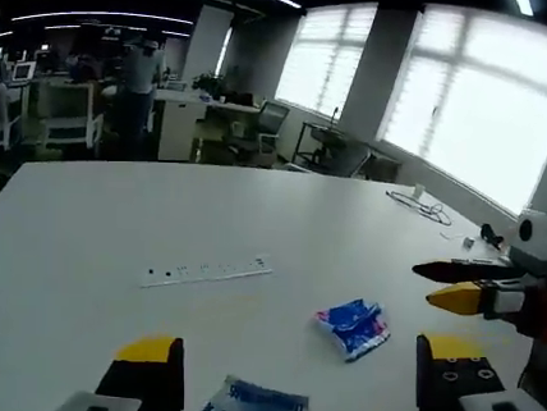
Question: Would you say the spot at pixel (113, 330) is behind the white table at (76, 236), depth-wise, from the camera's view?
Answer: No.

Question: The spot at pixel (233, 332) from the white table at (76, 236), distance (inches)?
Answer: 15.5 inches.

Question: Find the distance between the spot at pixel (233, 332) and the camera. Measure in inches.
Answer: 15.2 inches.

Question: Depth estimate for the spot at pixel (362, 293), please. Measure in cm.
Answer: 55.0 centimeters.

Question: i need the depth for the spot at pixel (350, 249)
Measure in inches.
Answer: 28.5 inches.

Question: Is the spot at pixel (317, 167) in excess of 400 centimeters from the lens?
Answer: No.

